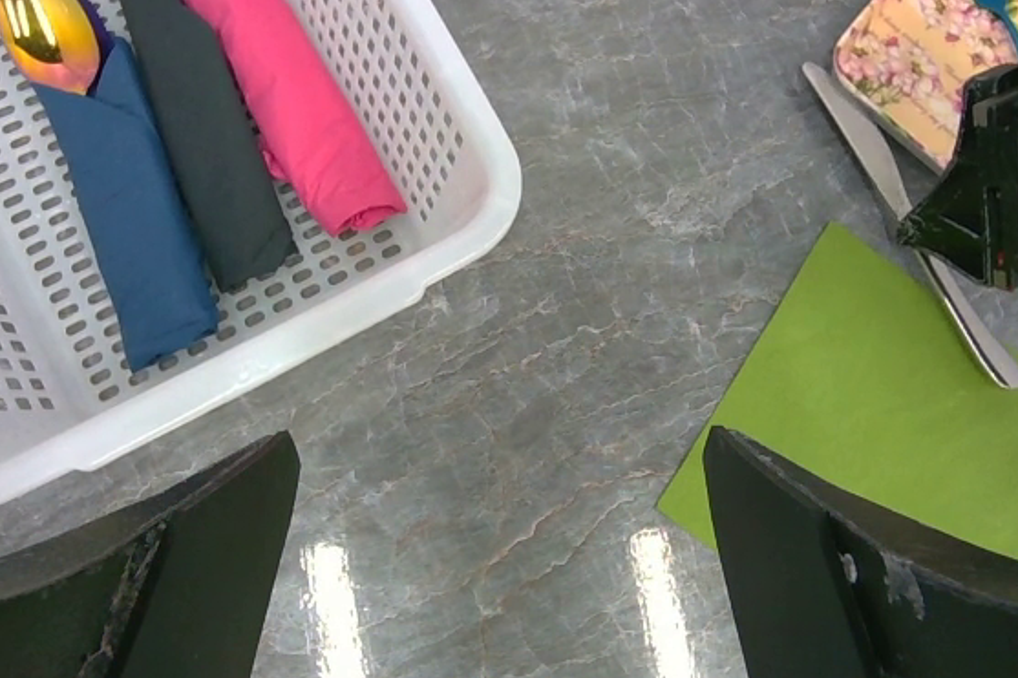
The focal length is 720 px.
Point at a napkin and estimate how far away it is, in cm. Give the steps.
Pixel: (145, 247)
Edge pixels: (85, 218), (175, 188)
Span in pixels = √((175 − 85)² + (218 − 188)²) = 95 px
Real span ≈ 4.8 cm
Distance = focal length × real span ÷ span in pixels = 720 × 4.8 ÷ 95 = 36.4 cm
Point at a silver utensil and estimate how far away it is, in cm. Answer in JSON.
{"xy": [872, 152], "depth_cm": 42.7}
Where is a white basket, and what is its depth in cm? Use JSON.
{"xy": [28, 395], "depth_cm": 32.7}
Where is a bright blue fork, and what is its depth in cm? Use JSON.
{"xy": [991, 0], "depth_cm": 46.4}
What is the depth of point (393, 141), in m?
0.364
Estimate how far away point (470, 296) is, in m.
0.391
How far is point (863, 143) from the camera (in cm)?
42.8
